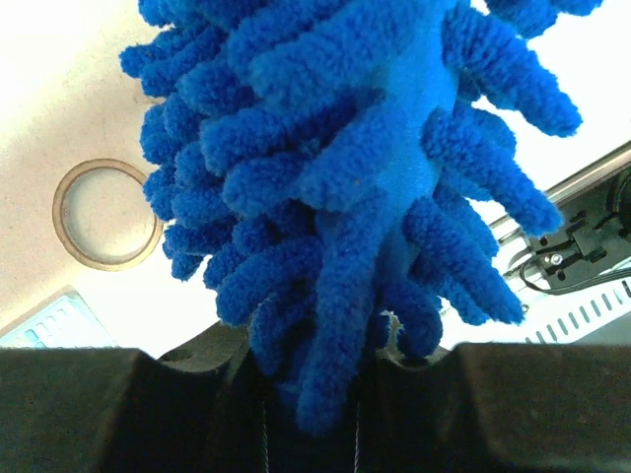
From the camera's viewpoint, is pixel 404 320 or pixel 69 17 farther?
pixel 69 17

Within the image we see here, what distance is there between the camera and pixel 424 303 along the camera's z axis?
80mm

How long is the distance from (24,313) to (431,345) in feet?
1.24

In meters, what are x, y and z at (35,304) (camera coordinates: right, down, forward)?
(-0.245, 0.060, 0.334)

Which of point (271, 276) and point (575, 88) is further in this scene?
point (575, 88)

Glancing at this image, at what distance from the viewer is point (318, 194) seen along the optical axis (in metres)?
0.07

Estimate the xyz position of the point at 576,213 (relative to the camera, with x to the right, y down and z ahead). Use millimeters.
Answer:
(220, -19, 324)

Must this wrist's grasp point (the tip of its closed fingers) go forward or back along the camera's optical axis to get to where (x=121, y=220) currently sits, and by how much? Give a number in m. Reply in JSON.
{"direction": "forward", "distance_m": 0.175}

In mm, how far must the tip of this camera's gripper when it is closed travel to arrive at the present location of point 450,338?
238

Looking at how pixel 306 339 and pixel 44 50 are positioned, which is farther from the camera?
pixel 44 50

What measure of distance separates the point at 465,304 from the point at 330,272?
3.7cm

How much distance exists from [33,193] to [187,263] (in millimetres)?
300

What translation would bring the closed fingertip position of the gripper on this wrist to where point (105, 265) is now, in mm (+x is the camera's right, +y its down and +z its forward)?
(-175, 7, 174)

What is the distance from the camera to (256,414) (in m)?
0.08

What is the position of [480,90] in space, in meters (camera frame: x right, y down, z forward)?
(0.032, -0.029, 0.076)

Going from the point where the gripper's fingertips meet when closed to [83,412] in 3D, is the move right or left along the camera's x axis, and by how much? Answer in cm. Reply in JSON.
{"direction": "left", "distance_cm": 1.7}

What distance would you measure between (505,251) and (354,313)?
30.5cm

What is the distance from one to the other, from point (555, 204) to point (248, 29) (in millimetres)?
337

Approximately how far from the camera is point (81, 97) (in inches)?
12.22

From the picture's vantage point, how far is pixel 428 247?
0.257ft

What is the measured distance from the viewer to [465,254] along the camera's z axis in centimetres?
7.7

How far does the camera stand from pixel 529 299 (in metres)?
0.34

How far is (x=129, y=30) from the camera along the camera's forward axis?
30.4 cm

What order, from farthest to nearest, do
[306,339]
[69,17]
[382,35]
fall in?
[69,17] → [306,339] → [382,35]

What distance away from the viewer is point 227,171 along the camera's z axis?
7.4 centimetres

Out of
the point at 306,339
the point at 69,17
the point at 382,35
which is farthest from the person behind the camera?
the point at 69,17

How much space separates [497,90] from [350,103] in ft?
0.09
